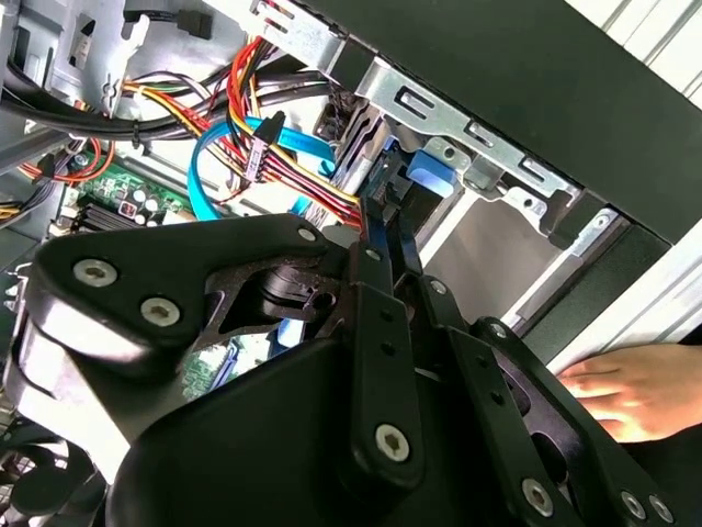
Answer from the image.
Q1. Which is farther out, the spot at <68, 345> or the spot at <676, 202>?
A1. The spot at <676, 202>.

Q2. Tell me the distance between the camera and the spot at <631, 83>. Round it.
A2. 12 cm.

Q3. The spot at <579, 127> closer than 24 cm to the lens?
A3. Yes.

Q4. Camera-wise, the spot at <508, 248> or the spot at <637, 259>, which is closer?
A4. The spot at <637, 259>.

